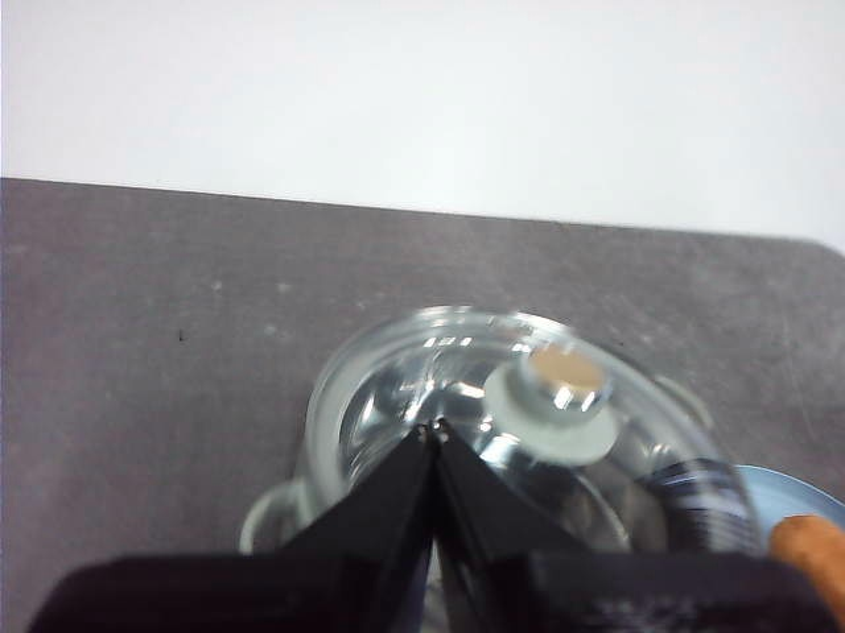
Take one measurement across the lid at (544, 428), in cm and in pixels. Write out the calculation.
Real size: about 23.4 cm
Opposite edges: (315, 392), (722, 457)
Apparent size = sqrt((722 - 315)^2 + (457 - 392)^2) = 412 px
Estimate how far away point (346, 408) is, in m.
0.330
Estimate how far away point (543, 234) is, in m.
0.866
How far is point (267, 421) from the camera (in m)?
0.474
